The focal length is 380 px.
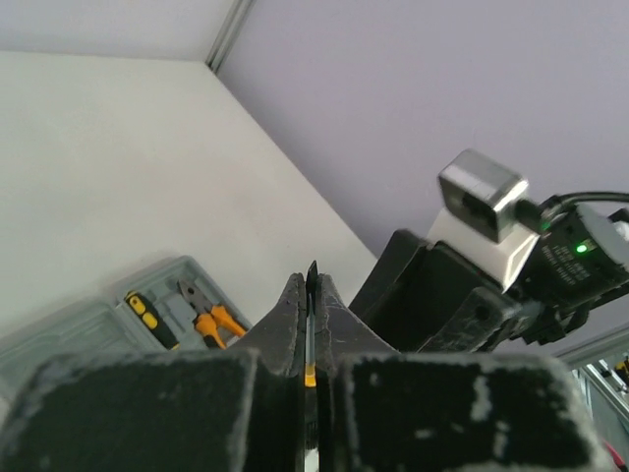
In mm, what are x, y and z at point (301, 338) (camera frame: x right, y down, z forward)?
(-4, 23, 87)

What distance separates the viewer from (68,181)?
0.51 m

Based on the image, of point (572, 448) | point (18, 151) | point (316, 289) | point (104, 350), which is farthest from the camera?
point (18, 151)

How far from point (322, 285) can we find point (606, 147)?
0.71 m

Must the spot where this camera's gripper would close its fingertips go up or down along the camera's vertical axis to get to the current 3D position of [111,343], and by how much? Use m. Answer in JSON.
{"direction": "down", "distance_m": 0.099}

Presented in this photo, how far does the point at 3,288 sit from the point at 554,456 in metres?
0.51

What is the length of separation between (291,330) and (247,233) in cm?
57.7

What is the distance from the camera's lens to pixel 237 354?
0.04 m

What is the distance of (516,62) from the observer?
2.145ft

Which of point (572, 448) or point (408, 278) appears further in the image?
point (408, 278)

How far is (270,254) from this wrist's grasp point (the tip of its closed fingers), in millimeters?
516

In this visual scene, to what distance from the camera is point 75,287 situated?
1.440 ft

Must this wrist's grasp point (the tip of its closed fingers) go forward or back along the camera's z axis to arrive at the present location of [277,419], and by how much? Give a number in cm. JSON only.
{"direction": "back", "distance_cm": 9.6}

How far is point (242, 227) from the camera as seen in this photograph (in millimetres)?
656

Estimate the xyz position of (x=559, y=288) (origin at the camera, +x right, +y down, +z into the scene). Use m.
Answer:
(0.157, 0.033, 0.245)

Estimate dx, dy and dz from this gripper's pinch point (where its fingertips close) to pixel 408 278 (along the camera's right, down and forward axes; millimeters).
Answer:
(59, 8, 90)

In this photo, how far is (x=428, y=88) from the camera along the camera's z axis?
737 mm

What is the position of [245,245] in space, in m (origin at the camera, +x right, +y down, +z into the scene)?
(-0.120, 0.014, 0.637)

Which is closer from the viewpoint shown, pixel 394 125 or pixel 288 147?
pixel 394 125

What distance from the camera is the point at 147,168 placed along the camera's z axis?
24.02 inches

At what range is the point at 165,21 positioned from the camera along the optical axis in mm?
759

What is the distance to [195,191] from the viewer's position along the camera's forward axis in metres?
0.64

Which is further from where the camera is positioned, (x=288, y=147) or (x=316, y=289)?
(x=288, y=147)

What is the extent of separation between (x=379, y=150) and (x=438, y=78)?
183 millimetres

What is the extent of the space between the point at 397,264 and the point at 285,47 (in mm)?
771

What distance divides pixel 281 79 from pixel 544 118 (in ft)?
1.82

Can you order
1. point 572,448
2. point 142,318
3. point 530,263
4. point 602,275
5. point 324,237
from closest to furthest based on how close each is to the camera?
point 572,448
point 602,275
point 530,263
point 142,318
point 324,237
